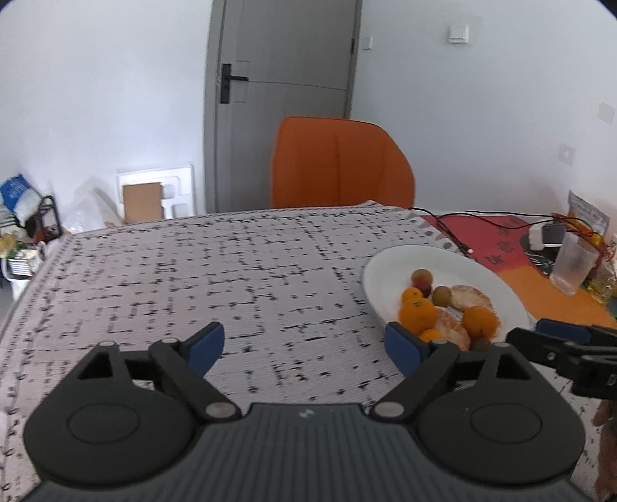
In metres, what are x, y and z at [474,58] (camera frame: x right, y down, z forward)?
(0.584, -0.696, 0.691)

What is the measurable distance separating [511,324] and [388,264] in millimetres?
159

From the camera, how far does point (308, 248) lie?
38.3 centimetres

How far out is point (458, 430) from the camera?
0.157 feet

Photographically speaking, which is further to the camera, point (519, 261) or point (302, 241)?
point (519, 261)

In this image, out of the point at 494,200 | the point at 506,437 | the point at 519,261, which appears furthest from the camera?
the point at 494,200

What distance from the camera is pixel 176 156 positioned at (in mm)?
1351

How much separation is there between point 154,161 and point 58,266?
1245 millimetres

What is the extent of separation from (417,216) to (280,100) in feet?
3.94

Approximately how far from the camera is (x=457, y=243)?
441 millimetres

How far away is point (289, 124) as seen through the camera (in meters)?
0.65

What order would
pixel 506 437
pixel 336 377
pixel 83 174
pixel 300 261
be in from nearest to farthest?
pixel 506 437
pixel 336 377
pixel 300 261
pixel 83 174

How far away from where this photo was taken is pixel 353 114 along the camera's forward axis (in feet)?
4.93

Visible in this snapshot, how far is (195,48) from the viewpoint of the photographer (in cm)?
108.5

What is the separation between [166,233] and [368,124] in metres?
0.67

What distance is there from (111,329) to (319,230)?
30.8 cm

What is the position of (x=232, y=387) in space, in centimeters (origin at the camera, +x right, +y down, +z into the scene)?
(-5.5, 9.6, 19.6)

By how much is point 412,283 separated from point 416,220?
8.70 inches

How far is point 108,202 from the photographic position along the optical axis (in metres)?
1.30

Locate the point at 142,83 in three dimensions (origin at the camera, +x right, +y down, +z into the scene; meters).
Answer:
(-0.833, -0.893, 1.086)

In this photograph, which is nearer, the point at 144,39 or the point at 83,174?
the point at 144,39

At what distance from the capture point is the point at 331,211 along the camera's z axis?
0.50m
